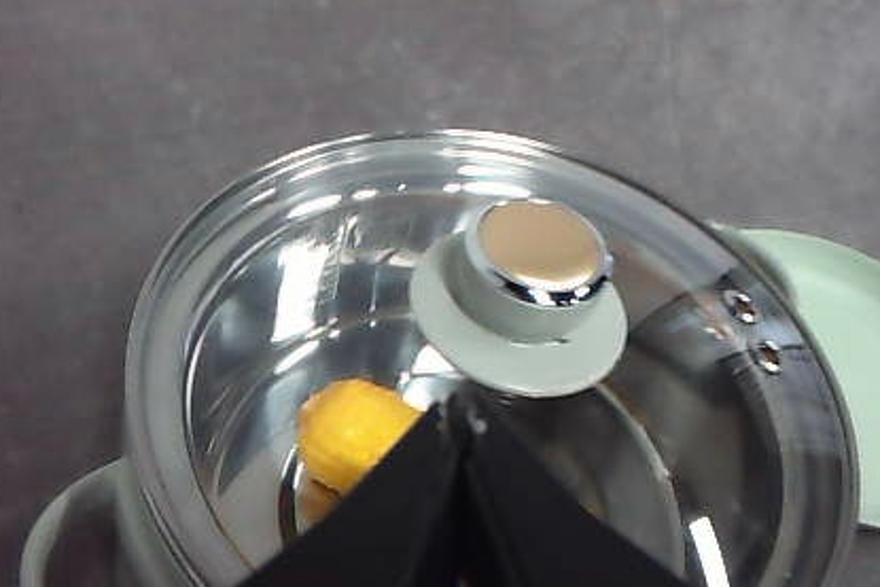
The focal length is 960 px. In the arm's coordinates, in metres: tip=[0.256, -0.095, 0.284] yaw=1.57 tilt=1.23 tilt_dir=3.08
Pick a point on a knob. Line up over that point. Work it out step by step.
Knob: pixel (522, 297)
Spot straight below the gripper: below the image
Gap right in the image ≈ 0.033 m
Gap up in the image ≈ 0.113 m
Image right, in the arm's axes = (cos(yaw), sin(yaw)) = (cos(1.57), sin(1.57)) = (0.001, 1.000)
Image up, in the arm's axes = (-sin(yaw), cos(yaw)) = (-1.000, 0.001)
Move = gap right × image right + gap up × image up = 0.033 × (0.001, 1.000) + 0.113 × (-1.000, 0.001) = (-0.113, 0.033) m
New position = tip + move = (0.256, -0.095) + (-0.113, 0.033) = (0.143, -0.062) m
Length of the move = √((-0.113)² + 0.033²) = 0.118 m
Lined up before moving (within 0.02 m)? 0.118 ≥ 0.02, so no
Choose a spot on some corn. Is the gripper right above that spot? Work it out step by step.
Corn: pixel (353, 433)
Spot straight below the gripper: below the image
Gap right in the image ≈ -0.008 m
Gap up in the image ≈ 0.134 m
Image right, in the arm's axes = (cos(yaw), sin(yaw)) = (cos(1.57), sin(1.57)) = (0.001, 1.000)
Image up, in the arm's axes = (-sin(yaw), cos(yaw)) = (-1.000, 0.001)
Move = gap right × image right + gap up × image up = -0.008 × (0.001, 1.000) + 0.134 × (-1.000, 0.001) = (-0.134, -0.008) m
New position = tip + move = (0.256, -0.095) + (-0.134, -0.008) = (0.122, -0.103) m
Length of the move = √((-0.134)² + (-0.008)²) = 0.134 m
Lined up (within 0.02 m)? 0.134 ≥ 0.02, so no
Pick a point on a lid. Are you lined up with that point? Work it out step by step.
Lid: pixel (497, 361)
Spot straight below the gripper: below the image
Gap right in the image ≈ 0.029 m
Gap up in the image ≈ 0.107 m
Image right, in the arm's axes = (cos(yaw), sin(yaw)) = (cos(1.57), sin(1.57)) = (0.001, 1.000)
Image up, in the arm's axes = (-sin(yaw), cos(yaw)) = (-1.000, 0.001)
Move = gap right × image right + gap up × image up = 0.029 × (0.001, 1.000) + 0.107 × (-1.000, 0.001) = (-0.107, 0.029) m
New position = tip + move = (0.256, -0.095) + (-0.107, 0.029) = (0.149, -0.066) m
Length of the move = √((-0.107)² + 0.029²) = 0.111 m
Lined up (within 0.02 m)? 0.111 ≥ 0.02, so no
